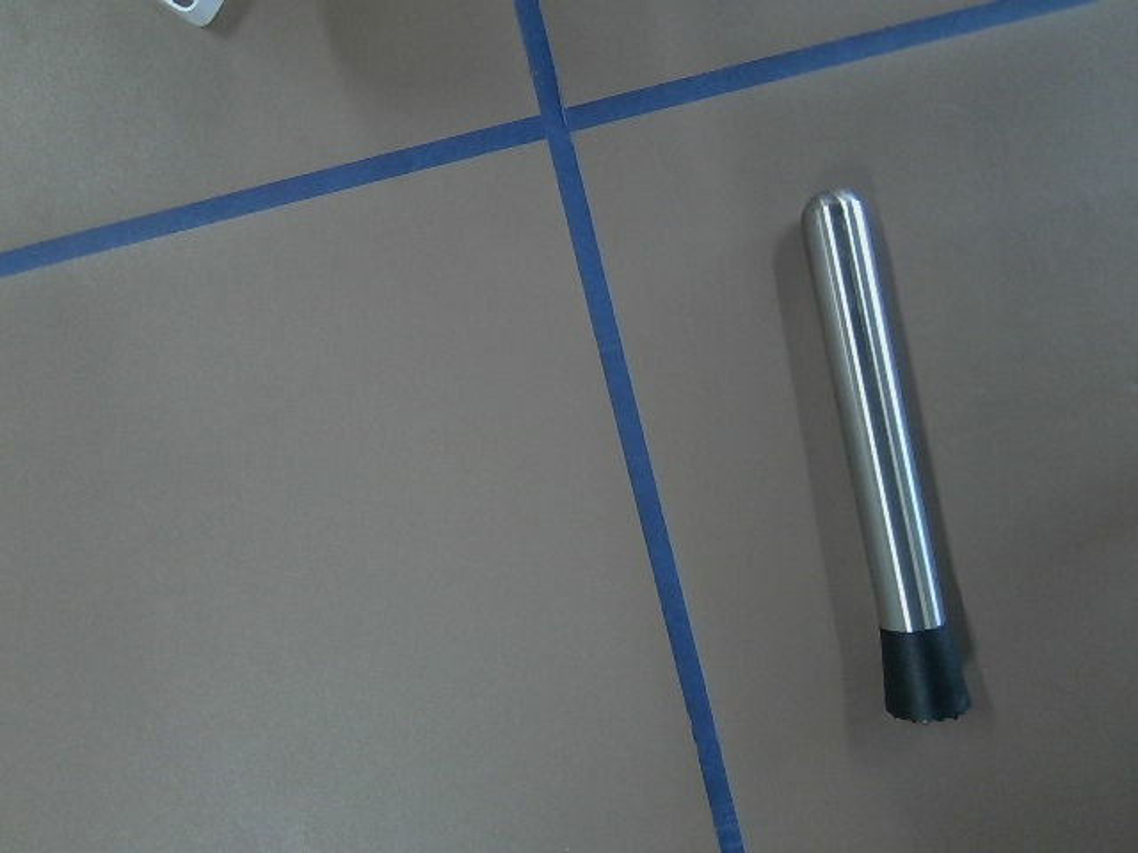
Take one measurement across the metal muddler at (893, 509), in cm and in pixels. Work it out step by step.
Real span ≈ 21.0 cm
Edge pixels: (838, 190), (930, 719)
Apparent span = sqrt((930 - 838)^2 + (719 - 190)^2) = 537 px
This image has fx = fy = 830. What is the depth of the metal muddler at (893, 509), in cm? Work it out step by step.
Distance = focal length * real span / apparent span = 830 * 21.0 / 537 = 32.5 cm
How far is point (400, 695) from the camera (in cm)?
34.7
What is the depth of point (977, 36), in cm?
33.1
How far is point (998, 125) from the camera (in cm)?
33.3
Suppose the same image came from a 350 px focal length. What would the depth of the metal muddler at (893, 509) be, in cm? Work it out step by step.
Distance = focal length * real span / apparent span = 350 * 21.0 / 537 = 13.7 cm
